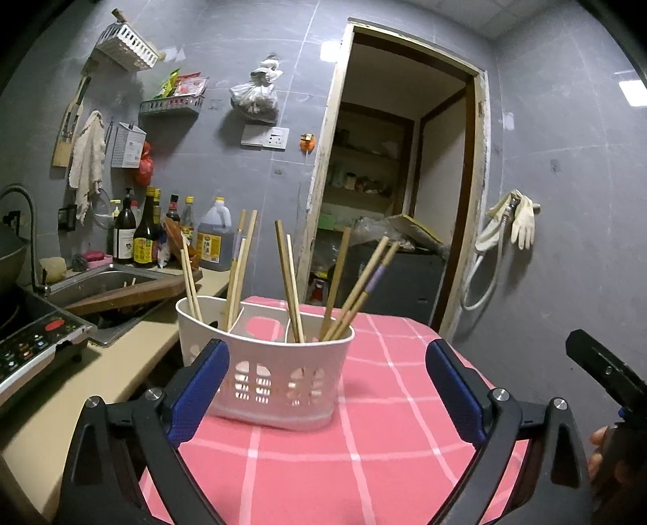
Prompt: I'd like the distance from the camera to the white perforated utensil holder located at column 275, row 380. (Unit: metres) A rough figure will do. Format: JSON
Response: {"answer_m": 0.2}

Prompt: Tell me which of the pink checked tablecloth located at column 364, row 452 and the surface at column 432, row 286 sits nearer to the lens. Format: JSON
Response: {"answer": "pink checked tablecloth located at column 364, row 452"}

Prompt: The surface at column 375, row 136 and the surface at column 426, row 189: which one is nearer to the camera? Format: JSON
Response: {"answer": "surface at column 426, row 189"}

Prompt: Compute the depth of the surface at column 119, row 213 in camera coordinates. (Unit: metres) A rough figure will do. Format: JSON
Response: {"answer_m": 0.6}

